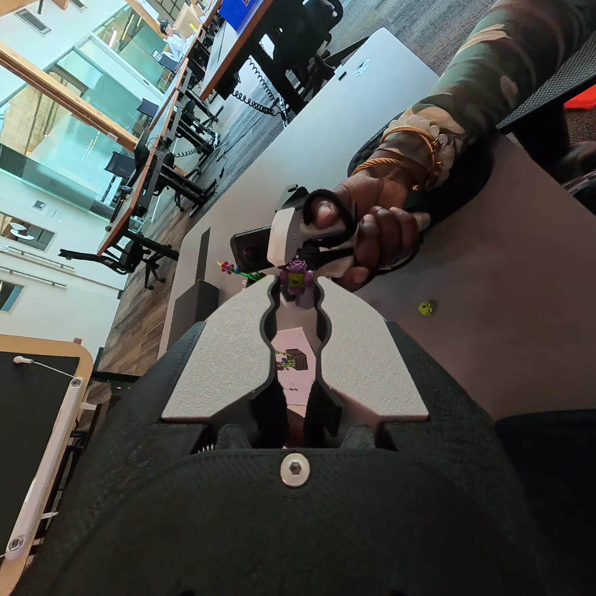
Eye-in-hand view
(1) nearer the camera? the closed laptop at pixel (371, 64) or the table at pixel (483, 290)
Solution: the table
(2) what is distance of the instruction sheet at pixel (291, 361) to the camera
Solution: 25.4 centimeters
(3) Which would the camera see as farther away: the spot at (24, 473) or the spot at (77, 90)?
Solution: the spot at (77, 90)
(4) Say which is nearer to the lens: the spot at (306, 109) or the spot at (125, 266).
Solution: the spot at (306, 109)
(5) What distance is the spot at (99, 310) from the camera at?
Solution: 420.2 centimeters
(6) Depth reading at the spot at (503, 292)?
Solution: 20.2 centimeters
(7) Work out how far the spot at (63, 137) is from the camera's viewpoint.
Solution: 416.5 centimeters
